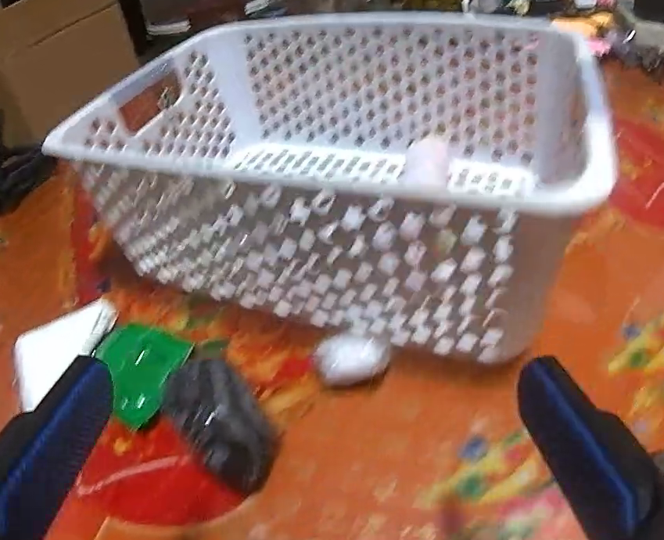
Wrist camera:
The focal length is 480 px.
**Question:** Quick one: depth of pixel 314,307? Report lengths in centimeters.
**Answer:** 24.6

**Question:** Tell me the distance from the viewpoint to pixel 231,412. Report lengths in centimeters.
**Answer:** 20.3

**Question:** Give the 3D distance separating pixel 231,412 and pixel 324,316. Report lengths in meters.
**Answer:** 0.072

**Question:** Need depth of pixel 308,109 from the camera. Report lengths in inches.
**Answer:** 15.3

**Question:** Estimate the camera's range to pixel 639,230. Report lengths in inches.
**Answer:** 11.4

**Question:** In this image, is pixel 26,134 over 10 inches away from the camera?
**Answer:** yes

